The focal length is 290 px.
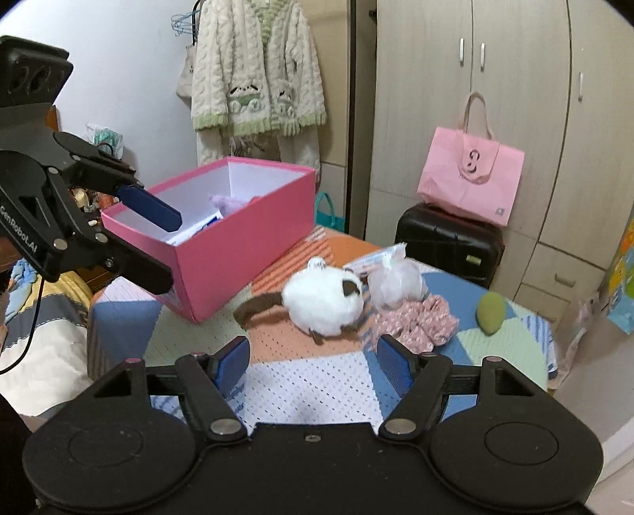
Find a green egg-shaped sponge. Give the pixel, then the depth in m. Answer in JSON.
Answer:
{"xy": [491, 309], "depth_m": 0.315}

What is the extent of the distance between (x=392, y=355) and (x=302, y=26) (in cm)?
128.8

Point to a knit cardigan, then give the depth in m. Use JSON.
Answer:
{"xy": [258, 75], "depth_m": 0.883}

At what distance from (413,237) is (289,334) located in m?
0.71

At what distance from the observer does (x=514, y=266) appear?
37.02 inches

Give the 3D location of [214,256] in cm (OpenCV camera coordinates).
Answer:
(-11.0, -2.2, 32.2)

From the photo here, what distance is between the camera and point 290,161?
1301 millimetres

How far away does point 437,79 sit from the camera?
0.78 metres

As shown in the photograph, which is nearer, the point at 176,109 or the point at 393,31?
the point at 393,31

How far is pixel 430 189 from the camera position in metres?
0.87

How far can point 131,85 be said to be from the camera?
103.7 cm

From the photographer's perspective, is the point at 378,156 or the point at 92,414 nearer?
the point at 92,414

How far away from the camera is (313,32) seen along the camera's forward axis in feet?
3.23

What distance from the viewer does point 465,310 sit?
0.35 meters

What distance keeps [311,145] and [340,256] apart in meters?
0.99

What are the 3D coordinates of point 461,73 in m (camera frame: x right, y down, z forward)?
(0.494, -0.669, 0.716)

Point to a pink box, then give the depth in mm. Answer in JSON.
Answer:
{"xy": [238, 238], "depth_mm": 348}

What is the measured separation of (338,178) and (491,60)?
2.892 ft

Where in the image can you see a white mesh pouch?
[396,283]

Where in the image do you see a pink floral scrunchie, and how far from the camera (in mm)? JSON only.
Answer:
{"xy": [416, 323], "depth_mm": 300}

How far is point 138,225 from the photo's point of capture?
0.41 metres

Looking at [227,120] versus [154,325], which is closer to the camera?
[154,325]
